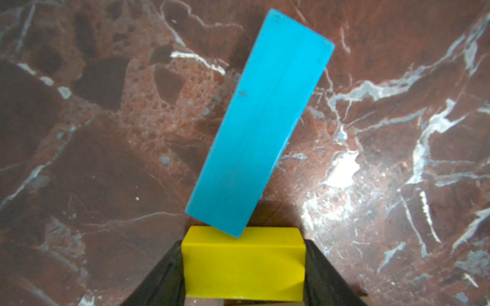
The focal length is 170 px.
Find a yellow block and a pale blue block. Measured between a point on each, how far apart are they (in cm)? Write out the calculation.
Yellow block: pixel (252, 267), depth ≈ 8.3 cm
Pale blue block: pixel (291, 53), depth ≈ 6.9 cm
Difference across the image ≈ 9.1 cm
Depth difference = 8.3 - 6.9 = 1.4 cm
Straight-line distance = √(difference across the image² + depth difference²) = √(9.1² + 1.4²) = 9.2 cm
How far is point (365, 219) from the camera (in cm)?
9.6
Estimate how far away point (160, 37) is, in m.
0.08
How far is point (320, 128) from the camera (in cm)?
8.8
